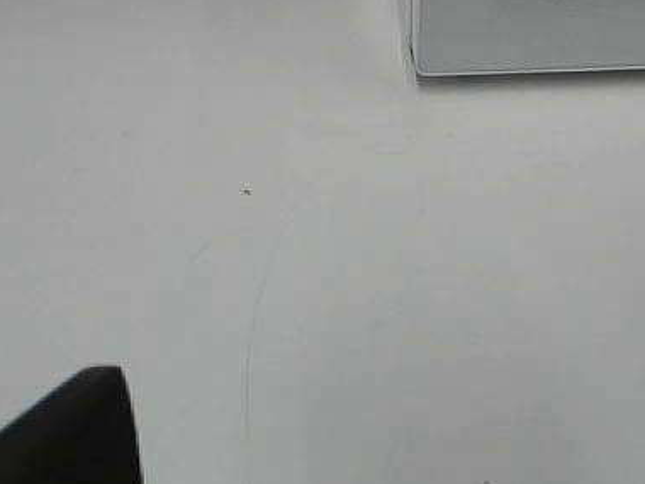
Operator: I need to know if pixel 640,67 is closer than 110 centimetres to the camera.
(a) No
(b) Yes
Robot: b
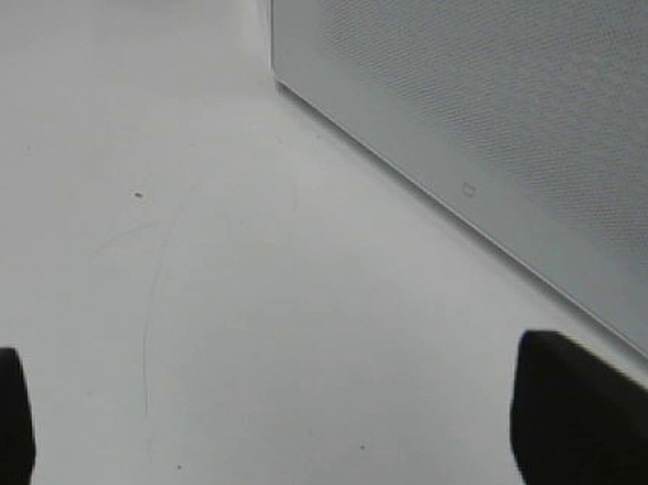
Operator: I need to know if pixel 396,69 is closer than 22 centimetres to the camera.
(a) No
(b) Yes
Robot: a
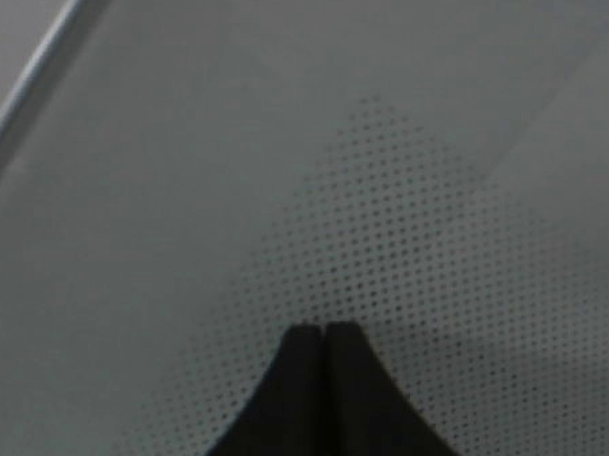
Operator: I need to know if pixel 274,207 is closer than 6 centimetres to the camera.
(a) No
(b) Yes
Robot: a
